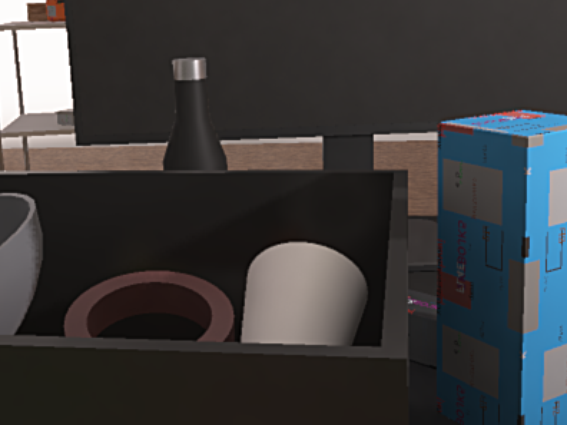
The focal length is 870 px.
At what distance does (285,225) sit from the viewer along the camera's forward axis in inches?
23.37

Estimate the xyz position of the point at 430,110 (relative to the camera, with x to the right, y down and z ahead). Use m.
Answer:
(0.158, -0.110, 0.933)

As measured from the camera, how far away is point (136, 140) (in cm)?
93.6

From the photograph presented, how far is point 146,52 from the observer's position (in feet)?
2.989

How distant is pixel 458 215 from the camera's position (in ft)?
1.830

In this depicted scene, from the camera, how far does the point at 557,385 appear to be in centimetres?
55.7

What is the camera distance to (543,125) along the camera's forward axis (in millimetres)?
534

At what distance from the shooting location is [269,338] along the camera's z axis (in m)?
0.440

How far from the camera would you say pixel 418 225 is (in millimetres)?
1028

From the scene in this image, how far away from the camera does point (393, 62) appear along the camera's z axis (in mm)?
919
